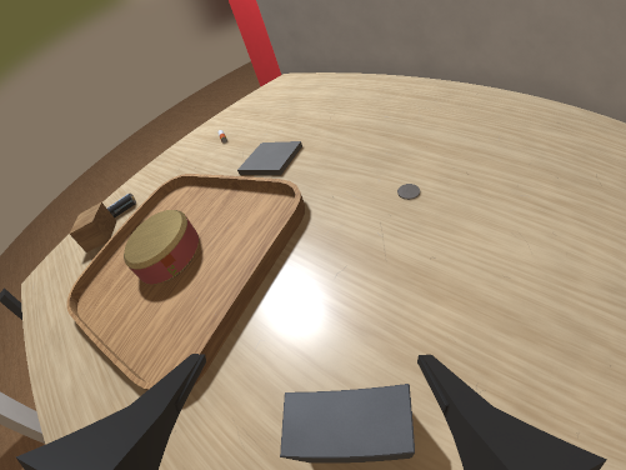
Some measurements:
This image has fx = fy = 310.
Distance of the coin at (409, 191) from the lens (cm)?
30 centimetres.

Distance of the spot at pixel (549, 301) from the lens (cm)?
18 centimetres.

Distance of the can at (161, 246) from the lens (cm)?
28 centimetres.

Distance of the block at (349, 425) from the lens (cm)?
13 centimetres.

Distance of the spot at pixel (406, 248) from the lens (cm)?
26 centimetres.

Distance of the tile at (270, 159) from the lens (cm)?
40 centimetres.

